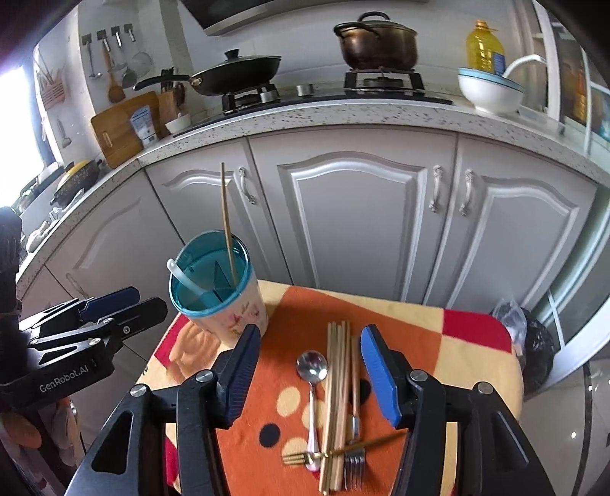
farther target (the spot at pixel (289, 391), the spot at pixel (373, 182))	the spot at pixel (373, 182)
farther target (the spot at pixel (299, 412), the spot at pixel (202, 141))	the spot at pixel (202, 141)
farther target (the spot at pixel (411, 213), the spot at pixel (174, 244))	the spot at pixel (174, 244)
